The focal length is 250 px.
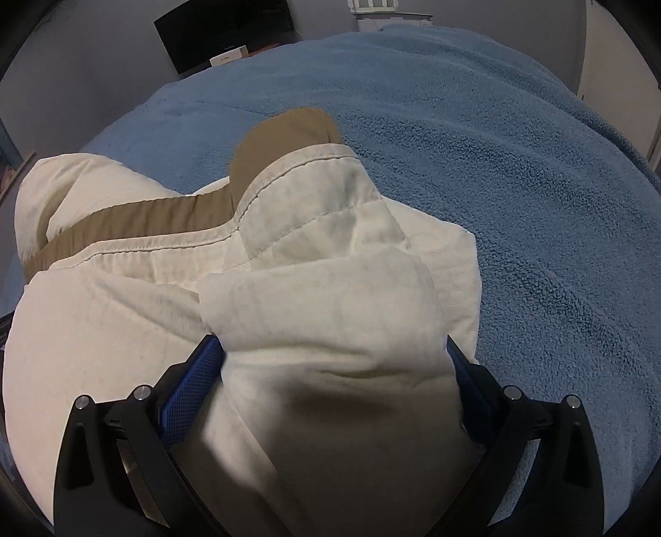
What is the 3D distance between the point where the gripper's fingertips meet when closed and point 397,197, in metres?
0.087

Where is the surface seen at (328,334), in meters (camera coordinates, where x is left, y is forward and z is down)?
(0.000, 0.082, 0.021)

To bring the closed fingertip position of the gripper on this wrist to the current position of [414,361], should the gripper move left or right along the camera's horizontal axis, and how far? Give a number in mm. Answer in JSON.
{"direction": "right", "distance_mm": 28}

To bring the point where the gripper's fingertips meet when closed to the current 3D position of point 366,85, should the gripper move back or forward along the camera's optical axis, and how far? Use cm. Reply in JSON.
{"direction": "forward", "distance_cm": 8.1}

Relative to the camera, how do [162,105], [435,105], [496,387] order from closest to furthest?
1. [496,387]
2. [435,105]
3. [162,105]

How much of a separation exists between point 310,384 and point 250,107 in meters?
0.289

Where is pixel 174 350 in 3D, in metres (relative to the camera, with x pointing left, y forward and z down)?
(0.074, 0.102, 0.039)

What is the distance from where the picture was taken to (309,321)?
8.4cm

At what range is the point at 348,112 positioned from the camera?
18.8 centimetres

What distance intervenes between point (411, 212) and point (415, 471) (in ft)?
0.379

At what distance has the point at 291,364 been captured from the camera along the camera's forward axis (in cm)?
8.5

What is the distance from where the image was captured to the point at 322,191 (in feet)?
0.318

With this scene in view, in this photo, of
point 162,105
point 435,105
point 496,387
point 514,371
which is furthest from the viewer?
point 162,105

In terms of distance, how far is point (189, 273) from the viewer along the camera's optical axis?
122 millimetres

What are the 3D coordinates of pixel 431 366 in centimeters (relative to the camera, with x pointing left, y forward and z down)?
(-3.6, 8.1, 3.4)

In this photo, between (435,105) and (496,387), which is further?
(435,105)

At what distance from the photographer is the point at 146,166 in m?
0.247

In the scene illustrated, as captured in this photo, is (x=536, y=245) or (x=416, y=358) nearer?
(x=416, y=358)

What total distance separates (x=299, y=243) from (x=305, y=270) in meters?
0.013

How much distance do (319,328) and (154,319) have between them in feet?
0.295

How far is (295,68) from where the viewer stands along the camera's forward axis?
0.973ft

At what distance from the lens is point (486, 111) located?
15.3cm

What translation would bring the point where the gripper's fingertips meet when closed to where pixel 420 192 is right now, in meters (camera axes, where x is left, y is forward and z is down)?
(-0.052, 0.008, -0.081)

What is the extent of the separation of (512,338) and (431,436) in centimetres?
6.2

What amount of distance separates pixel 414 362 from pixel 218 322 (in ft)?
0.249

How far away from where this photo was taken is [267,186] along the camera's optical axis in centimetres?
10.0

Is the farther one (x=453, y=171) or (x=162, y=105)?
(x=162, y=105)
